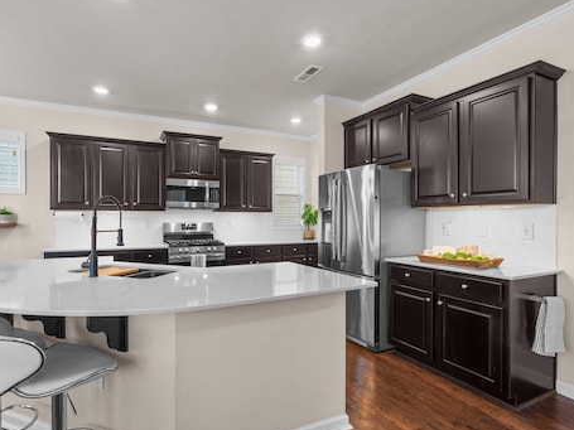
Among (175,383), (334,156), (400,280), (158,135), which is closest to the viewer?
(175,383)

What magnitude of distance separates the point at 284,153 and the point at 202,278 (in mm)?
4484

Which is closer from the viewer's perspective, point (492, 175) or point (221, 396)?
point (221, 396)

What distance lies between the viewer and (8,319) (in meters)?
1.83

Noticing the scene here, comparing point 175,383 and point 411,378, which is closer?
point 175,383

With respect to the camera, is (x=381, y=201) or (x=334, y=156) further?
(x=334, y=156)

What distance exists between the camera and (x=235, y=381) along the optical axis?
1.85 meters

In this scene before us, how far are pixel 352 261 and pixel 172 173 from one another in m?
2.76

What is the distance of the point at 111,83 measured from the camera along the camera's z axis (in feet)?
13.0

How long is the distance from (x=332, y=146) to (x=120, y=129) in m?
3.03

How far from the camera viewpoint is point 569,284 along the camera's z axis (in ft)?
9.19

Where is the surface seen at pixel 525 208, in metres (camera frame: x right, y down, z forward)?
(1.94, -0.05, 3.08)

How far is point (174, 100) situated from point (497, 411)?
4.52 meters

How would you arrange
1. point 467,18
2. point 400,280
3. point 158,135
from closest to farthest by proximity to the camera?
point 467,18 < point 400,280 < point 158,135

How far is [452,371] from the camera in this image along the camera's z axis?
2.94 m

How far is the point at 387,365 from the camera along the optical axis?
10.7 ft

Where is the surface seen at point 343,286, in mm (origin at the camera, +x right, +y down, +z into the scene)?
(312, 408, 2035)

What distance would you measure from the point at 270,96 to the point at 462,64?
2.08m

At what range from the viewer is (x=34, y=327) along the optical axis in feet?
6.95

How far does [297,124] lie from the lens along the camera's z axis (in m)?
5.76

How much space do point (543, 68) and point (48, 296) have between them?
3457 millimetres

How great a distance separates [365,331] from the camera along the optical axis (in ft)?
11.9

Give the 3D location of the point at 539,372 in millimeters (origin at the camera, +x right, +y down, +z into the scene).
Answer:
(1827, 1155, 2729)
